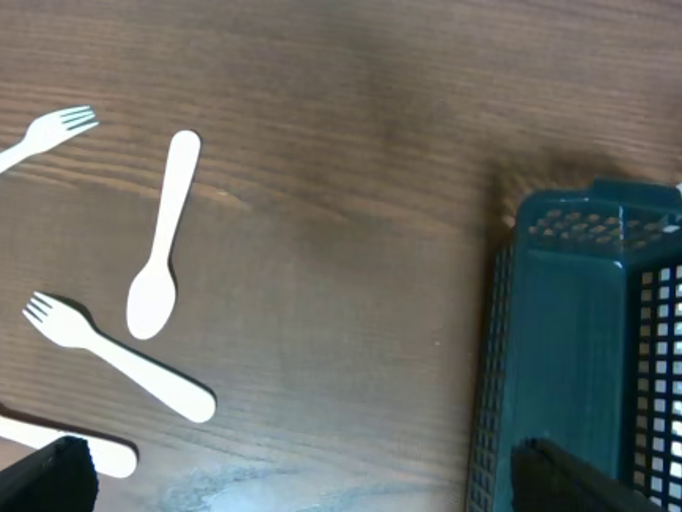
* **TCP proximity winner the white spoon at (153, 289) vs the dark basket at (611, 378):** the white spoon
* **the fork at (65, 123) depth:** 39.7cm
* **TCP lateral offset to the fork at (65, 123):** 17.9cm left
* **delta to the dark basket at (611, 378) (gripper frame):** 22.9cm right / 15.0cm down / 22.9cm forward
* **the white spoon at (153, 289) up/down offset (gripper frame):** 9.7cm down
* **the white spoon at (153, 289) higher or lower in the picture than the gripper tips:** higher
